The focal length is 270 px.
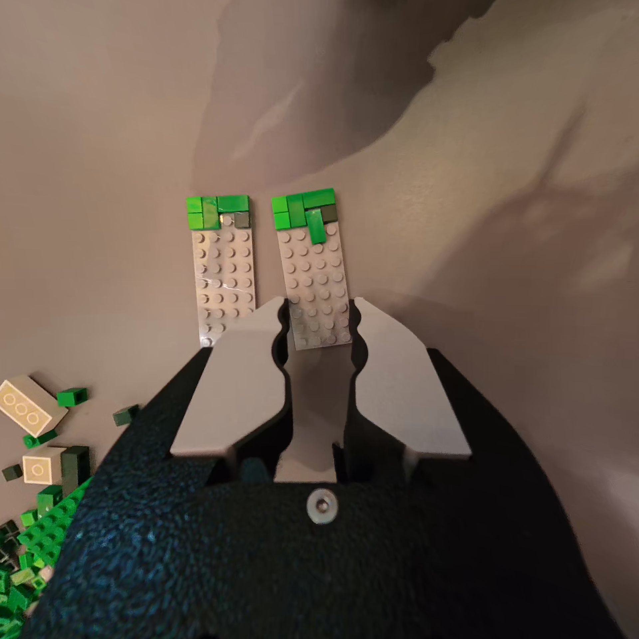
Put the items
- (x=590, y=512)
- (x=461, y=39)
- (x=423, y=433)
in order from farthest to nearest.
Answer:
(x=590, y=512)
(x=461, y=39)
(x=423, y=433)

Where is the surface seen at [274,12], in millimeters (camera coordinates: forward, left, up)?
(132, 22, 152)

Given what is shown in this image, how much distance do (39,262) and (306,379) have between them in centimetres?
16.2

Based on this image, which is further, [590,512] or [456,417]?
[590,512]

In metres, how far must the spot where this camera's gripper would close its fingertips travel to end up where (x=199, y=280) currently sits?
0.066

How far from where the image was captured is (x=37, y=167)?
0.144m

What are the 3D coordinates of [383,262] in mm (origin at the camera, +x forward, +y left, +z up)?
(144, -35, 30)

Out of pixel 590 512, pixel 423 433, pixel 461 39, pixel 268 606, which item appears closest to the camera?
pixel 268 606

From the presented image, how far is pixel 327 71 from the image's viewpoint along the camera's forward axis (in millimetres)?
135

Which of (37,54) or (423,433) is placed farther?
(37,54)

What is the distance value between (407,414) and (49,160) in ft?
0.700

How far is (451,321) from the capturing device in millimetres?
146

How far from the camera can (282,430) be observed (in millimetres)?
72

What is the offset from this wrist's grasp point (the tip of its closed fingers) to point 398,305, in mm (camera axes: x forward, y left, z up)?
(2, -43, -1)

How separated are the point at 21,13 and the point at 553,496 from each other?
0.287 metres

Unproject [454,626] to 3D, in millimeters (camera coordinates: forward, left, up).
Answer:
(37, -19, -43)

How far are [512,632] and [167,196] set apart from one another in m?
0.187

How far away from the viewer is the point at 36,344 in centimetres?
15.5

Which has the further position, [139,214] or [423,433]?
[139,214]

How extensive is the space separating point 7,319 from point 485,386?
0.897 ft

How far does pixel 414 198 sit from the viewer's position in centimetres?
14.0

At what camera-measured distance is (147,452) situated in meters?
0.062

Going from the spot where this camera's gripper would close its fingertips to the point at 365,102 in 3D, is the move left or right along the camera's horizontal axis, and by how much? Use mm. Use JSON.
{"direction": "right", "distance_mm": 23}

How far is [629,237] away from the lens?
0.452 ft

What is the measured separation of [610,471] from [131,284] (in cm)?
28.8

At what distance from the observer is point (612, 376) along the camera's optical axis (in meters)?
0.146

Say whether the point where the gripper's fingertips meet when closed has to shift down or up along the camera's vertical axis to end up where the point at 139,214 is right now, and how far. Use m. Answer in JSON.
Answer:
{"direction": "up", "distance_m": 0.048}
